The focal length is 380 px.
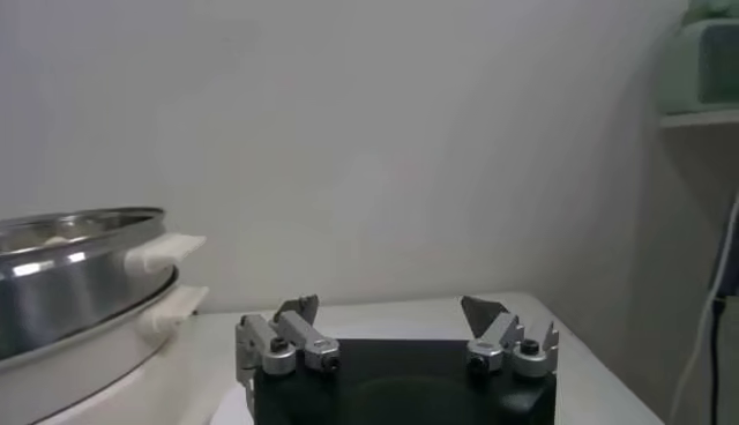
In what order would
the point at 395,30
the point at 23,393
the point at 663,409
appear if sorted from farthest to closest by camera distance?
1. the point at 663,409
2. the point at 395,30
3. the point at 23,393

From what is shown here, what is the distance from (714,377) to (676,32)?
511 millimetres

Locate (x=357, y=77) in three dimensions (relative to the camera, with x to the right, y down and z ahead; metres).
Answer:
(-0.026, -0.218, 0.604)

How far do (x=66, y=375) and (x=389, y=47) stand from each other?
558mm

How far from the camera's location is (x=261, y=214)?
2.136 ft

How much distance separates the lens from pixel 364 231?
0.65 m

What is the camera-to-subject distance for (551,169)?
2.065 ft

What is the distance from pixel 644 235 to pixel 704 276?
0.14 metres

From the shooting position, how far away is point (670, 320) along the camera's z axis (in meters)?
0.68

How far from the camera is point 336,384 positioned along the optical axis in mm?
137

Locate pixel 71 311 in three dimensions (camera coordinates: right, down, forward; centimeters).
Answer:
(-23.5, 7.5, 29.1)

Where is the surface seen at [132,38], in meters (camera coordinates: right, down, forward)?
(-0.395, -0.287, 0.612)

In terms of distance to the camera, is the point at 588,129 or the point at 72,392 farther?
the point at 588,129

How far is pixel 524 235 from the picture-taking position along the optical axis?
652 mm

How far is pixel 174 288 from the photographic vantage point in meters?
0.40

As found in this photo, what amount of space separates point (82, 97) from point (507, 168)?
28.53 inches

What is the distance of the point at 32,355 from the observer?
0.27 metres

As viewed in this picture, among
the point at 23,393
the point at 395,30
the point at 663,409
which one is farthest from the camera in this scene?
the point at 663,409

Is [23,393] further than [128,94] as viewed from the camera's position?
No

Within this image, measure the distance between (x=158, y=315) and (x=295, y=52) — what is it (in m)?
0.44

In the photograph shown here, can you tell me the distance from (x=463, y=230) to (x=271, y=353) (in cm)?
54.5

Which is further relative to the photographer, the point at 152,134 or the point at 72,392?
the point at 152,134

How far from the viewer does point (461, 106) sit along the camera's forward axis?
610 mm
